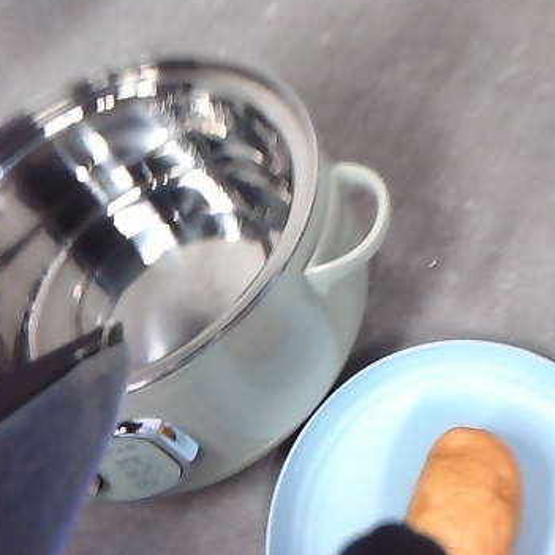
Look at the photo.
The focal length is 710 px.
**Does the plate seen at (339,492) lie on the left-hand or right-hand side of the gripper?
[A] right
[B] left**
[B] left

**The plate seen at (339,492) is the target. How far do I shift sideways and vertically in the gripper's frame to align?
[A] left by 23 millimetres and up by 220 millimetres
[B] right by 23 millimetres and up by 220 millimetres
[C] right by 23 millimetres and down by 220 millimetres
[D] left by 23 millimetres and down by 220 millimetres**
[D] left by 23 millimetres and down by 220 millimetres

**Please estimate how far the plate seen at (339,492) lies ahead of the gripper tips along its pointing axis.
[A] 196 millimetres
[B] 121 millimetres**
[A] 196 millimetres

